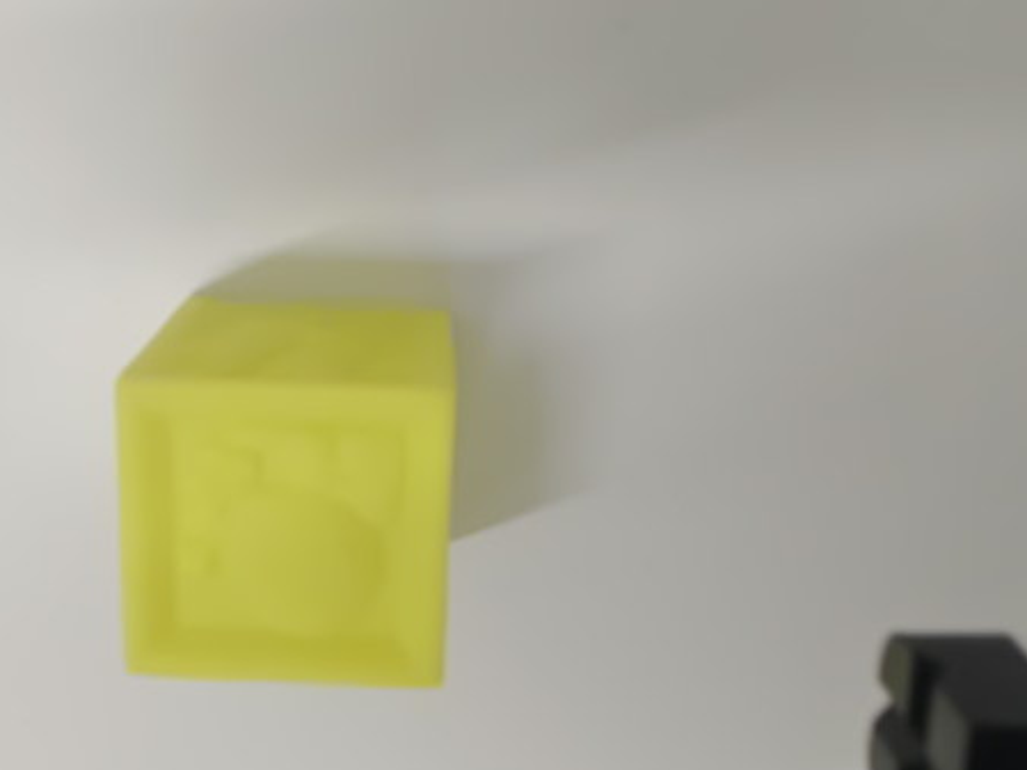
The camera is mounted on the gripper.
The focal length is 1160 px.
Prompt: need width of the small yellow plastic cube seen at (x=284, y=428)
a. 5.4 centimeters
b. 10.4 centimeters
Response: a

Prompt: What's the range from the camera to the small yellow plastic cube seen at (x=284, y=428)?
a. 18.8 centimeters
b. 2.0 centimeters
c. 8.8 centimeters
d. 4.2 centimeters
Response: a

